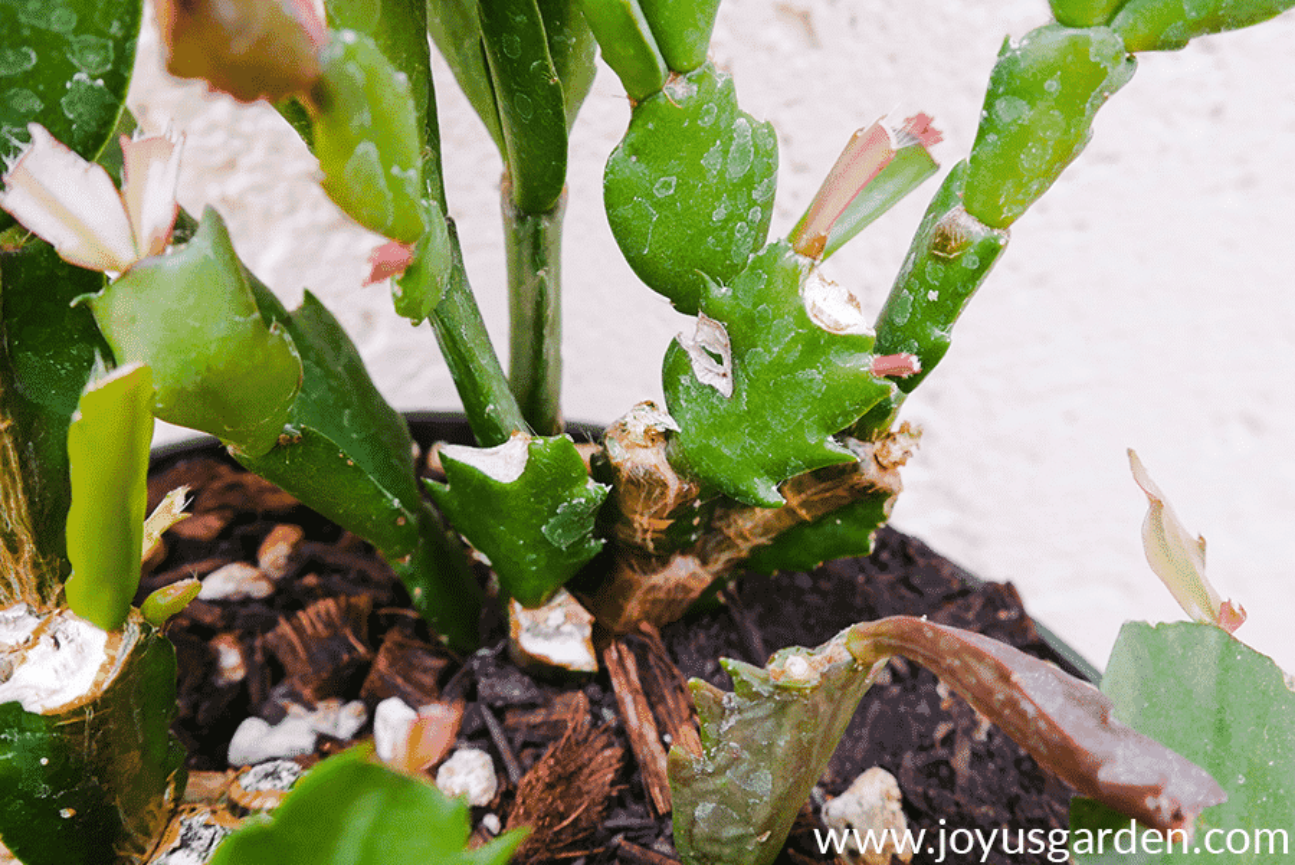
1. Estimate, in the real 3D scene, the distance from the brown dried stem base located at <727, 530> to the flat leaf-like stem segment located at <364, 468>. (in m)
It's about 0.048 m.
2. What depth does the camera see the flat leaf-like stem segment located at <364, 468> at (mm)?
It's 157 mm away.
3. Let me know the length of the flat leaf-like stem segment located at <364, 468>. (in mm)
Looks like 55 mm.
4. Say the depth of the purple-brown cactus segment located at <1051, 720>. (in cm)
About 11.1 cm.
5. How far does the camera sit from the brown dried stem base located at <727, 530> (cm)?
That's 16.1 cm.
